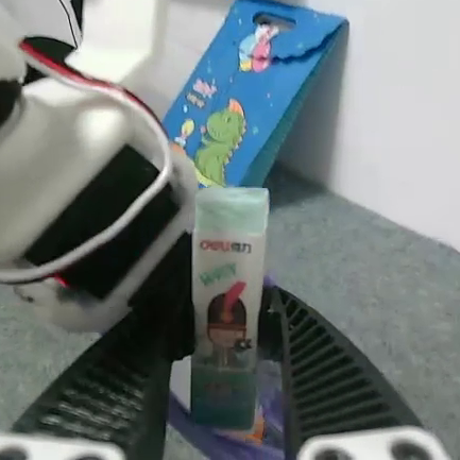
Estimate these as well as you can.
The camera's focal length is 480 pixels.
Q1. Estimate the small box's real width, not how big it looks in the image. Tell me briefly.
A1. The span of the small box from edge to edge is 1.5 centimetres.

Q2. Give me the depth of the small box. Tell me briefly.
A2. The small box sits 11.9 centimetres from the camera.

